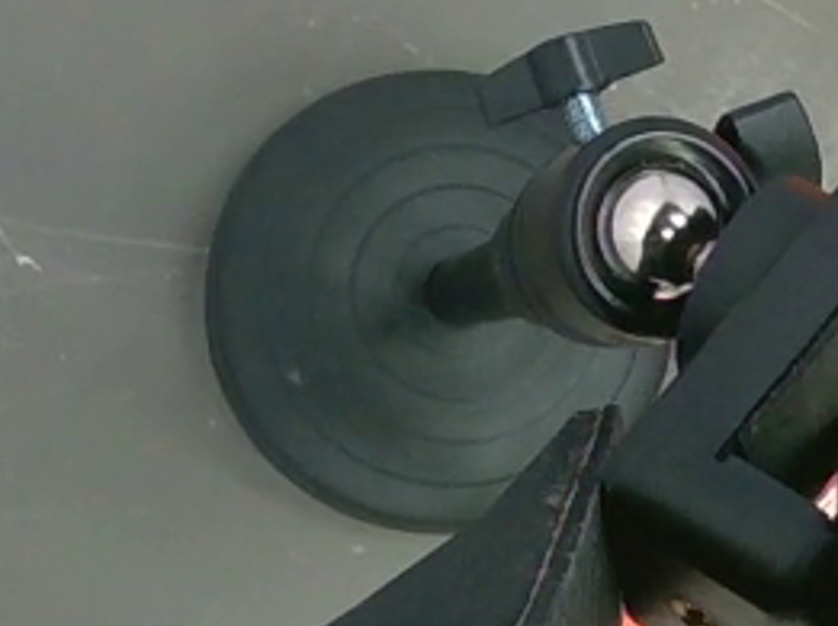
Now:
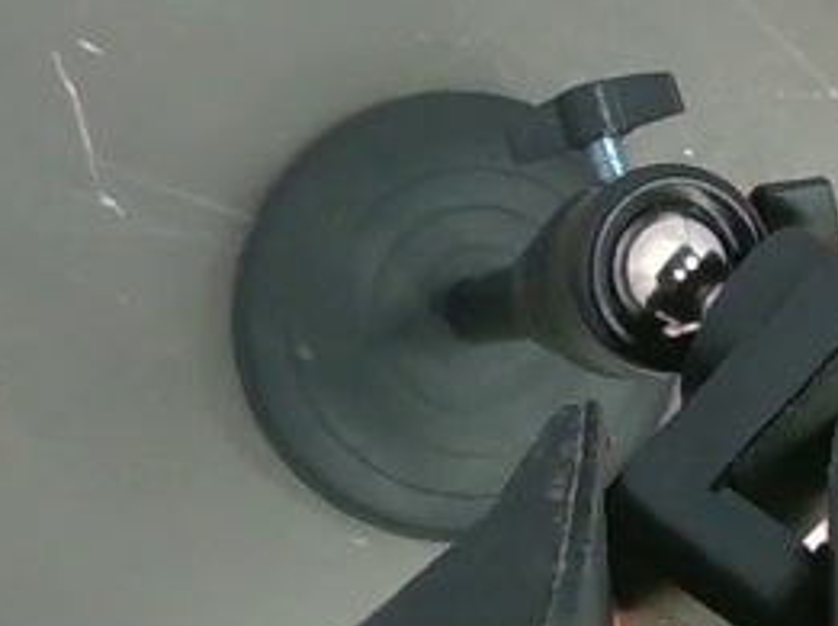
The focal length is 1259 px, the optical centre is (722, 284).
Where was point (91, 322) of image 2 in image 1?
[35, 386]
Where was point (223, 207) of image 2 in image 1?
[144, 241]
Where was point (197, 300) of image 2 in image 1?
[139, 341]
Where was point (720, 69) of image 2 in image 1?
out of view
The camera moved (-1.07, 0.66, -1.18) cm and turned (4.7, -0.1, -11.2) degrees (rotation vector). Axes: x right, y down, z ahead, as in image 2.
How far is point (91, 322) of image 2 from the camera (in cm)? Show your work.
Same point in image 1: (35, 386)
Lens distortion: small
Without the rotation = (35, 386) rotated by (-4.7, 0.1, 11.2) degrees = (17, 354)
Parallax in x = 17 − 91 = -74 px
Pixels from centre = 17 − 722 = -705 px
Depth = (focal length × move right − pixels from centre × move ahead) ÷ parallax = (1259 × (-1.07) − (-705) × (-1.18)) ÷ (-74) = (-1347.13 − 831.9) ÷ (-74) = -2179.03 ÷ (-74) = 29.4 cm
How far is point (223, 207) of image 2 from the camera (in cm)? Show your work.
Same point in image 1: (144, 241)
Lens distortion: small
Without the rotation = (144, 241) rotated by (-4.7, 0.1, 11.2) degrees = (158, 233)
Parallax in x = 158 − 223 = -65 px
Pixels from centre = 158 − 722 = -564 px
Depth = (focal length × move right − pixels from centre × move ahead) ÷ parallax = (1259 × (-1.07) − (-564) × (-1.18)) ÷ (-65) = (-1347.13 − 665.52) ÷ (-65) = -2012.65 ÷ (-65) = 31.0 cm
